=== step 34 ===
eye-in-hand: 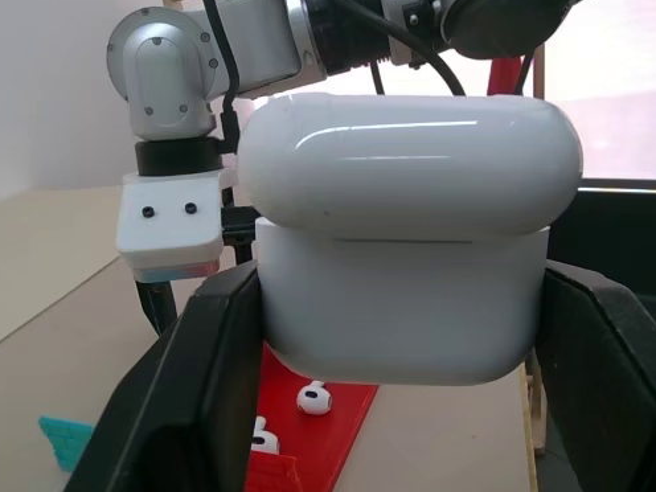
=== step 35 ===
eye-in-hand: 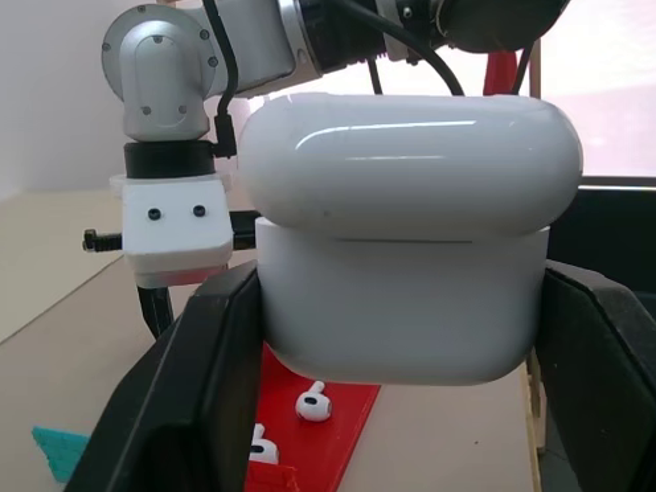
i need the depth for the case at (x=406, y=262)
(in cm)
8.4 cm.
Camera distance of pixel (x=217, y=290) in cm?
8.5 cm.
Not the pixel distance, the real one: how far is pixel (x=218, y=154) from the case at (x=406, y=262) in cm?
23.6 cm.
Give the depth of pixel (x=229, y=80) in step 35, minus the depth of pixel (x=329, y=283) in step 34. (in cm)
20.0 cm.
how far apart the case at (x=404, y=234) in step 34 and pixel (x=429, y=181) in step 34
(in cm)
1.1 cm.
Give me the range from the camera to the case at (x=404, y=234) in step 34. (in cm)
7.9 cm.
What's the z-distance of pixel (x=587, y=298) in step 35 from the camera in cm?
7.6 cm.
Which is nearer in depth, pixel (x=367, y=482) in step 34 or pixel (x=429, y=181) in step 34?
Pixel (x=429, y=181) in step 34.
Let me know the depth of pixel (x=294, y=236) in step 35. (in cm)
8.5 cm.
